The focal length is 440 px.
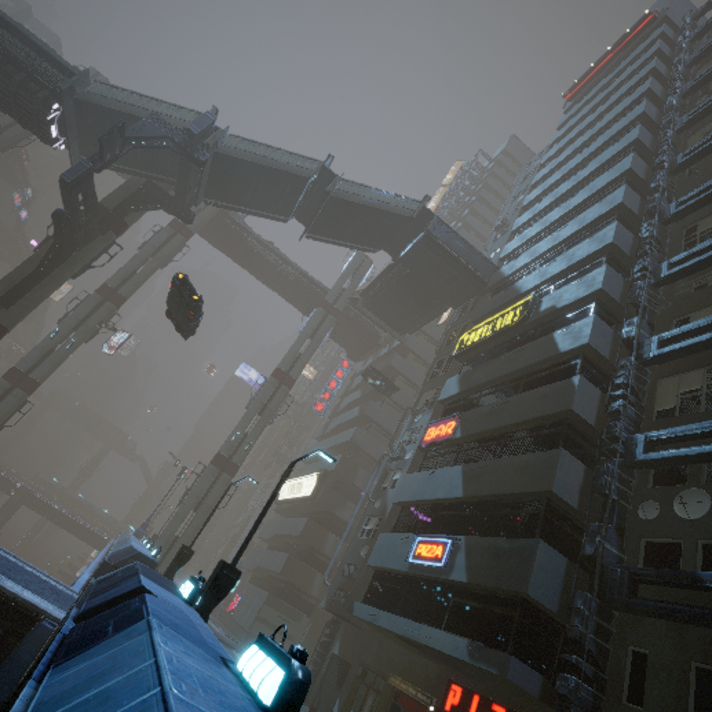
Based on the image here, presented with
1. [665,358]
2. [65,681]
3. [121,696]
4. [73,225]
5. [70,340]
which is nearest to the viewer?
[121,696]

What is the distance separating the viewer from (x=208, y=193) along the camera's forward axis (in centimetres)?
2752

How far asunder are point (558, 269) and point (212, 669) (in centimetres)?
2232

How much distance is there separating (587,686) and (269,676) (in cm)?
1015

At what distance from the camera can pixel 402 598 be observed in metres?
16.2

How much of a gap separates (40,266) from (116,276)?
13.4 metres

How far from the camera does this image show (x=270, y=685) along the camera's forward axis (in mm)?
3651

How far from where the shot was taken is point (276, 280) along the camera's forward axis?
154 feet

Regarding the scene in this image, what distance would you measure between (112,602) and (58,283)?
885 inches

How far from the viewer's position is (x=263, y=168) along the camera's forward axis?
2589 centimetres

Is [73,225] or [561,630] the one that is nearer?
[561,630]

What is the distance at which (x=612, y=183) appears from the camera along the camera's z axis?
2354 cm

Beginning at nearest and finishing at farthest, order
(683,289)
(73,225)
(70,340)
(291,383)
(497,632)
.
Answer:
(497,632) < (683,289) < (73,225) < (70,340) < (291,383)

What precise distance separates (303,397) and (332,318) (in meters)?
29.5

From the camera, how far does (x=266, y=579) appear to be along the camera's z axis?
38.5 meters

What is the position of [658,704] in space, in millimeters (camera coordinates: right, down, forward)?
(7030, 8123, 10742)

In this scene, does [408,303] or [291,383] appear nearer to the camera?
[408,303]

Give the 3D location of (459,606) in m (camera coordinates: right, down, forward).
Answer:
(3.16, 7.76, 13.89)

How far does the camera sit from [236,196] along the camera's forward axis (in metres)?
27.9

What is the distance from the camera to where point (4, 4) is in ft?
190

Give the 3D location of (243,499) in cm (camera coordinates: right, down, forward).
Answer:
(-1957, 2459, 7488)

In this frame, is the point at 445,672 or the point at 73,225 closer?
the point at 445,672

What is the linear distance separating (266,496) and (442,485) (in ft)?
167
